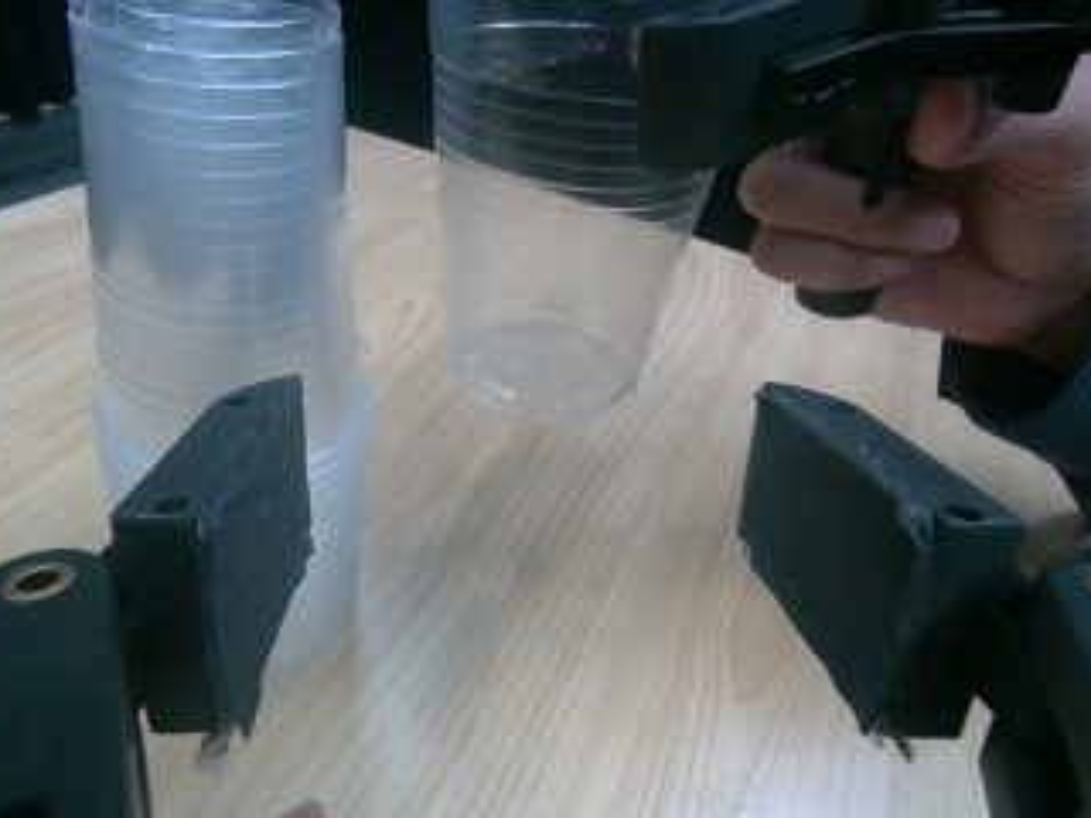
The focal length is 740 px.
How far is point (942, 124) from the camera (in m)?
0.148
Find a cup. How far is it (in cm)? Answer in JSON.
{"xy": [567, 223], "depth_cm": 14.4}
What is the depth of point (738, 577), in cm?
28.8
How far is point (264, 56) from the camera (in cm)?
13.5
